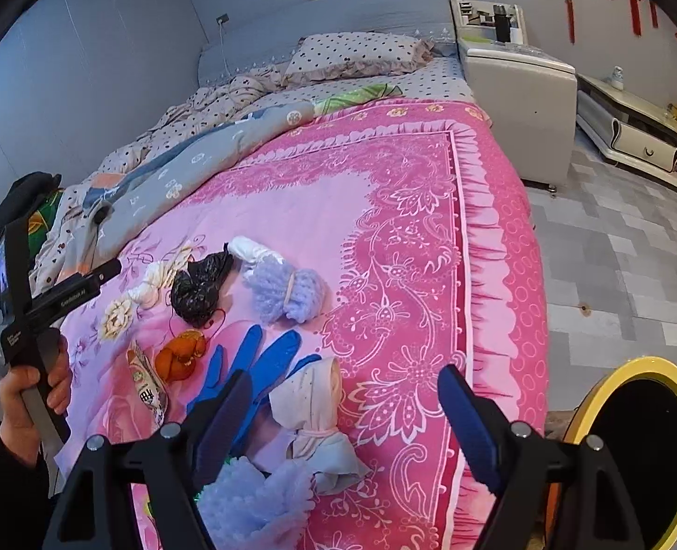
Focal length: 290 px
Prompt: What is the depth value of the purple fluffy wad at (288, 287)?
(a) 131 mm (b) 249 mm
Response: b

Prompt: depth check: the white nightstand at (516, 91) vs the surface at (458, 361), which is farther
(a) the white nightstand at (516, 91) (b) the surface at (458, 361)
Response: a

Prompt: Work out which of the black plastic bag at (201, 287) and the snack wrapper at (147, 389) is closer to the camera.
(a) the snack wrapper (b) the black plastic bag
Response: a

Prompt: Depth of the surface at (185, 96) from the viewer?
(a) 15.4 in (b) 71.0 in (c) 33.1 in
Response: b

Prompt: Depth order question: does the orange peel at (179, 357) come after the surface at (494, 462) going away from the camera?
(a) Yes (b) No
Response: a

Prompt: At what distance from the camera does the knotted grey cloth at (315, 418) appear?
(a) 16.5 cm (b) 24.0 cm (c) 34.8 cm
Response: a

